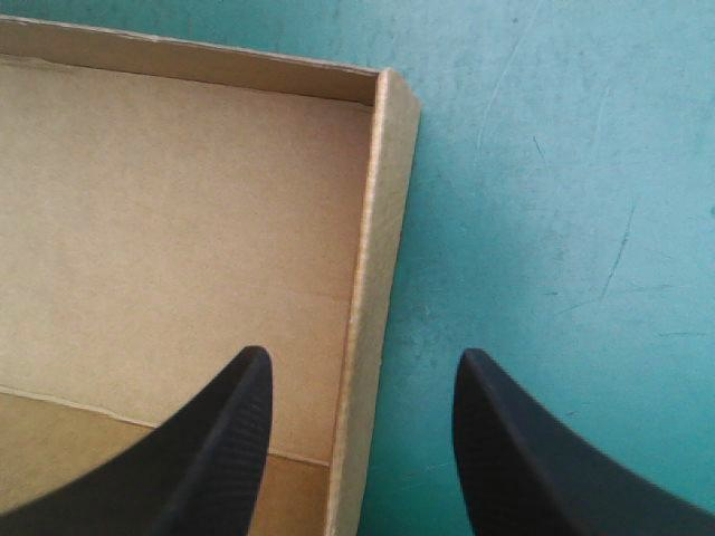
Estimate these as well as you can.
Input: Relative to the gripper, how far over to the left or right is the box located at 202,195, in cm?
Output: 7.6 cm to the left.
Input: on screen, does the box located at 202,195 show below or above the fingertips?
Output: Above.
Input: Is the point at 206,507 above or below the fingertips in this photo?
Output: Below.
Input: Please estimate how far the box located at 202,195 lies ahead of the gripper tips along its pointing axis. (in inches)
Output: 6.1 in.
